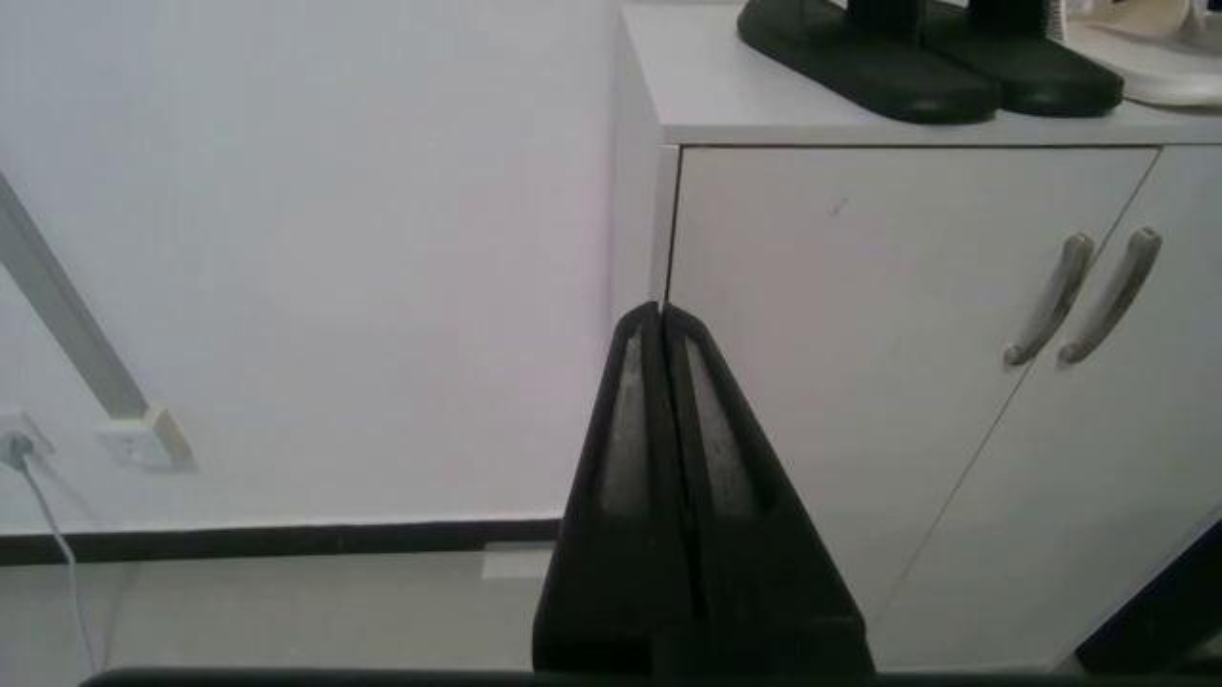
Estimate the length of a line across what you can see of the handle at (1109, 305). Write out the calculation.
True span ≈ 8.9 cm
Endpoints: (1073, 364), (1155, 233)
Span in the image = sqrt((1155 - 1073)^2 + (364 - 233)^2) = 155 px
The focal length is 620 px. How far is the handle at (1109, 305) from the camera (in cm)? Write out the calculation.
Depth = focal length * true span / span in the image = 620 * 8.9 / 155 = 35.6 cm
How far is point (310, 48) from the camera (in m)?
0.493
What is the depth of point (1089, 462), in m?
0.463
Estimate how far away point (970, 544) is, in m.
0.527
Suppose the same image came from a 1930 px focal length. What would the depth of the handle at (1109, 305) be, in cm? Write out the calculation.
Depth = focal length * true span / span in the image = 1930 * 8.9 / 155 = 110.8 cm
